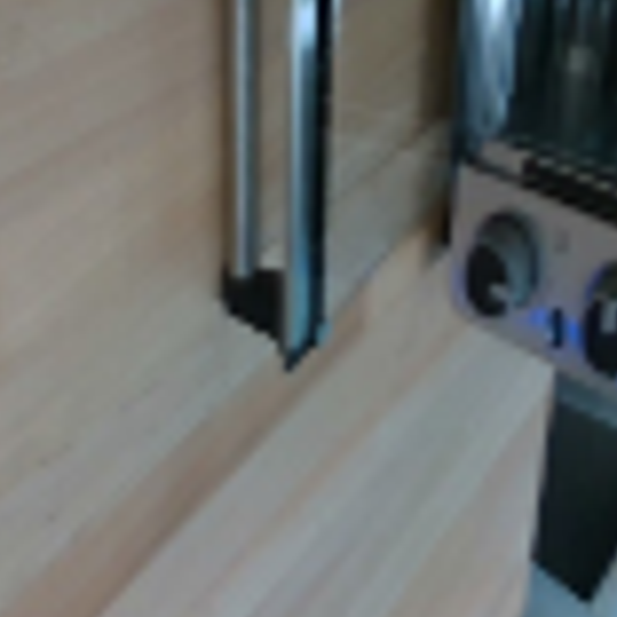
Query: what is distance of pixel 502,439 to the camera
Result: Around 76.5 centimeters.
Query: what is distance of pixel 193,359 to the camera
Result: Around 42.2 centimeters.
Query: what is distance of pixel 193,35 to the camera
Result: Around 37.8 centimeters.
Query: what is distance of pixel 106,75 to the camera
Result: Around 34.5 centimeters.
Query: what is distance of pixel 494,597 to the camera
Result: Around 83.3 centimeters.
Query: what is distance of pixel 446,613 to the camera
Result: Around 75.1 centimeters.
